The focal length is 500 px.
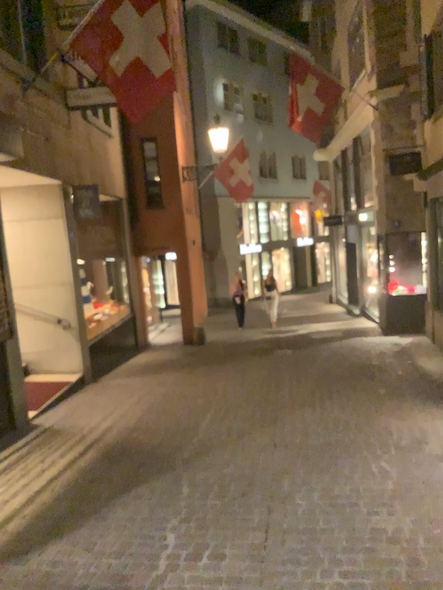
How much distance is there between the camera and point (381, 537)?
2850 millimetres

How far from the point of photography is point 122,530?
10.2ft

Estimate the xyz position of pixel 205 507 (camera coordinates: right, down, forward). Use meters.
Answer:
(-0.10, 1.47, 3.35)

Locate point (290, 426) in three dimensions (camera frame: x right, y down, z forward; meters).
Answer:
(0.70, 1.37, 4.95)

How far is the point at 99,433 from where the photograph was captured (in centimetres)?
497

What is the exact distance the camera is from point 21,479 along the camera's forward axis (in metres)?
3.98

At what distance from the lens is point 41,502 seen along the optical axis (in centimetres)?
357

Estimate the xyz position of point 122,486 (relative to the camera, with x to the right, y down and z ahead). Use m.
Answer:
(-0.74, 1.50, 3.77)

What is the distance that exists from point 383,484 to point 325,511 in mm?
593

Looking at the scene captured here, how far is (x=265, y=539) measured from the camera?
2895 mm

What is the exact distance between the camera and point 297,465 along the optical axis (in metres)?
3.95

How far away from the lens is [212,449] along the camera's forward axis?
447 cm

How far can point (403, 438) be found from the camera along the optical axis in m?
4.37

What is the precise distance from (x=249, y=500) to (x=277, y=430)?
1.49 metres
